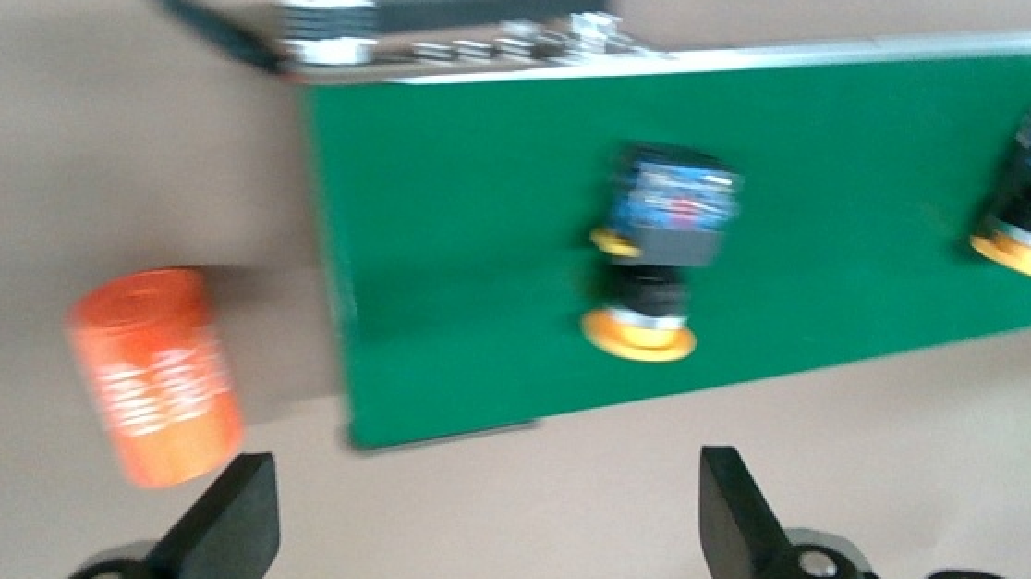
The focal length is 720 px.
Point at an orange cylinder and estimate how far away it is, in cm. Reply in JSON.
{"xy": [139, 330], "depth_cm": 27.5}
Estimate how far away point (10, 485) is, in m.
0.329
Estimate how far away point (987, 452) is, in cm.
52.0
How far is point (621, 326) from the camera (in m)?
0.282
